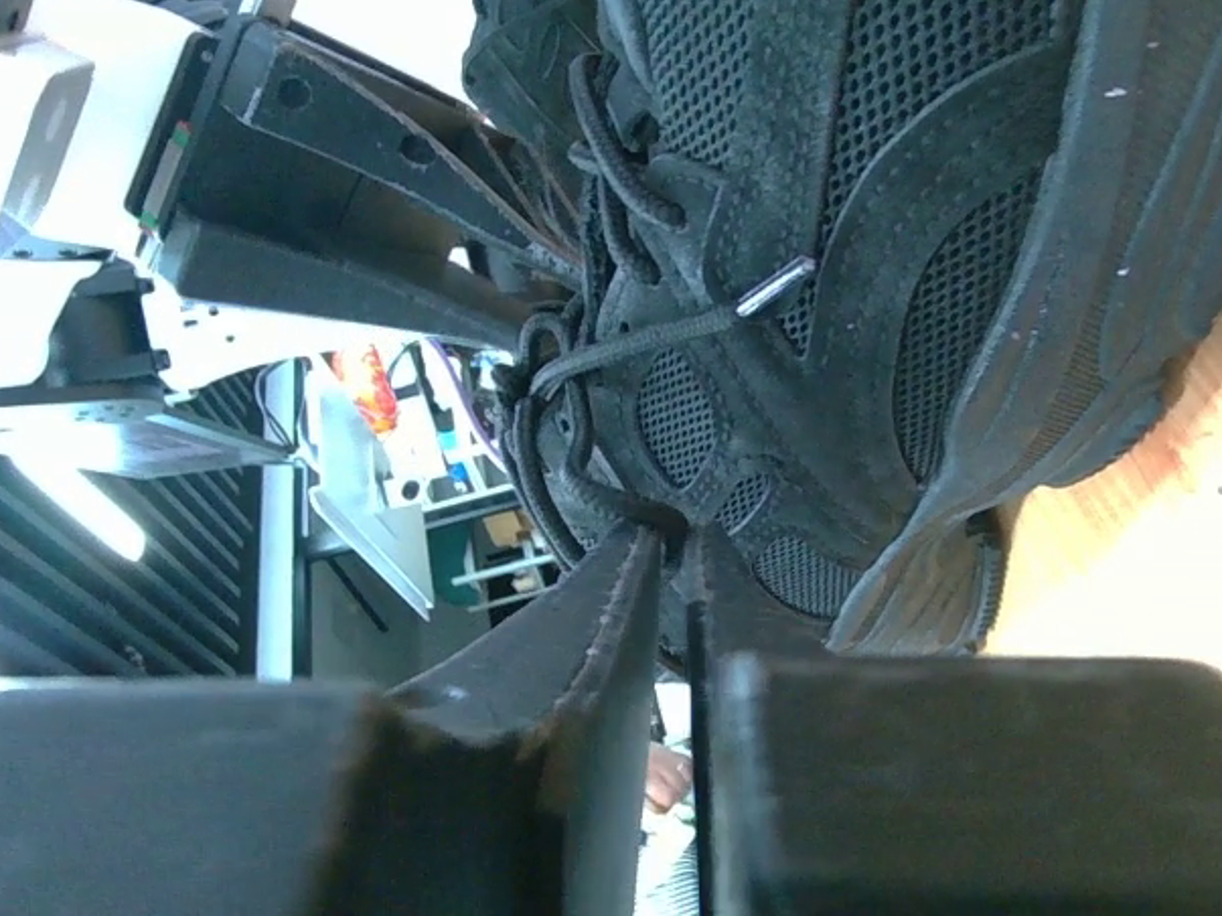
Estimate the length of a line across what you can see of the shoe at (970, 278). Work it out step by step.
Real span ~ 9.6 cm
Opposite edges: (590, 199), (1209, 328)
Span in the image = sqrt((1209 - 590)**2 + (328 - 199)**2) = 632 px
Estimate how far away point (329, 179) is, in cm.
24.1
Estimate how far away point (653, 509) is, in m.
0.156
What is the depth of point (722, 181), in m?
0.121
